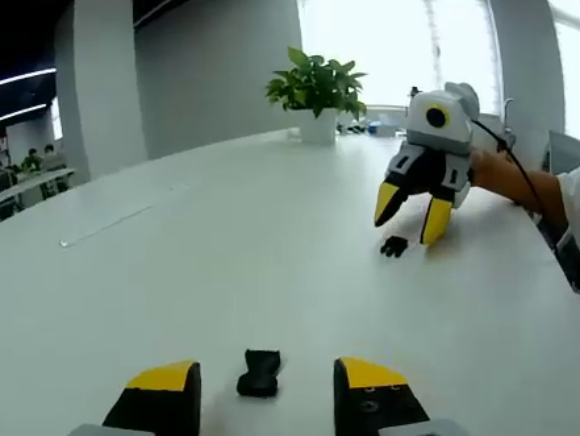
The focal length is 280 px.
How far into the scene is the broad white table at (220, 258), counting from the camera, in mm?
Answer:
261 millimeters.
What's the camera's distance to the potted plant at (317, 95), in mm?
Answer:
931 millimeters.
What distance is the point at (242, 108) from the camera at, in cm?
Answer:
269.6 centimeters.
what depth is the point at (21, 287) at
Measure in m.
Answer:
0.205 meters.
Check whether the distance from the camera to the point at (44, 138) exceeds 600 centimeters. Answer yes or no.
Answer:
No.
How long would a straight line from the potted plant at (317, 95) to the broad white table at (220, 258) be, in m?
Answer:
0.840 meters.
